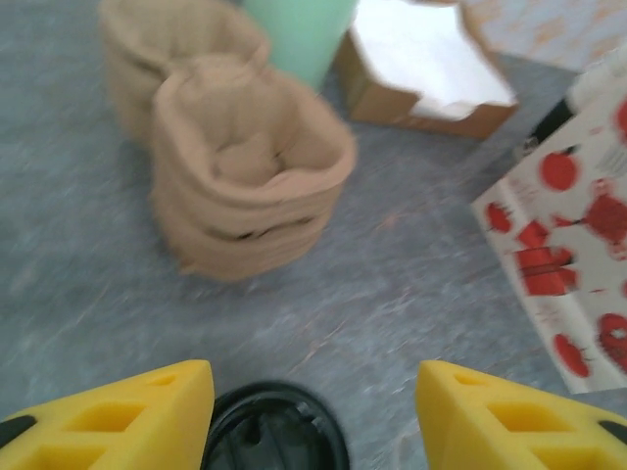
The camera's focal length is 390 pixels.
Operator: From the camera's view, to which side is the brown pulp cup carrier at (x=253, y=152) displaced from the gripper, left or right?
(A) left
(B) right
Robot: A
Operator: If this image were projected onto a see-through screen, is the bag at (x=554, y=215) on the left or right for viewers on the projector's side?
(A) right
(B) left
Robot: A
